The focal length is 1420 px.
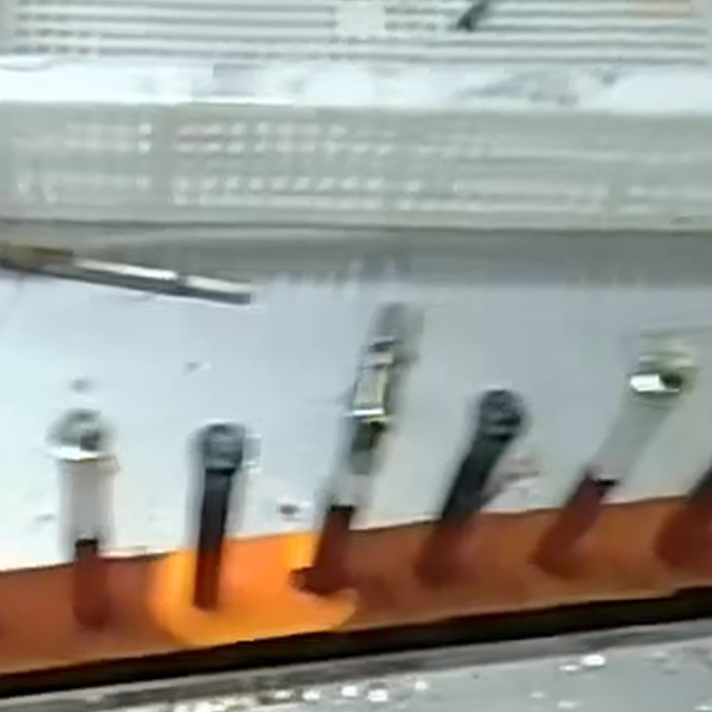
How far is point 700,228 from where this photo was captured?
74.6 centimetres

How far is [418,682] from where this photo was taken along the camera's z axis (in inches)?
25.05

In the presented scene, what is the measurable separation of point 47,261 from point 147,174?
6.7 cm

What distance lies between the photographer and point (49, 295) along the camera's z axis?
0.71 m

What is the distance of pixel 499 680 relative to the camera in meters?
0.64

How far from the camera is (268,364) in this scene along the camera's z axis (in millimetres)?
710

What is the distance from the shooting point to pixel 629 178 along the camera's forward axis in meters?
0.74

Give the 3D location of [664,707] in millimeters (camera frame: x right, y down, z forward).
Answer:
(133, 154, 637)

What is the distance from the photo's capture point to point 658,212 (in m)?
0.74

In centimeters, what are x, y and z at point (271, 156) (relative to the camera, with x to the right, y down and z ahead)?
(-4.2, -9.7, 69.7)

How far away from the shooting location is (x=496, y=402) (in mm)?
518

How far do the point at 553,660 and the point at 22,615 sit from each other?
0.776ft

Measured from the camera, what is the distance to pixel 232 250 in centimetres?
73.5

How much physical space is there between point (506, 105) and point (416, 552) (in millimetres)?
196

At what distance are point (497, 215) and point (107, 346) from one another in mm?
211

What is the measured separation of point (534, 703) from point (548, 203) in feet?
0.84

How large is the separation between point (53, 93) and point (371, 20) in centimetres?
29.0

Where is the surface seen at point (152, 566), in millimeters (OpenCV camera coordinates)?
(-87, 90, 596)
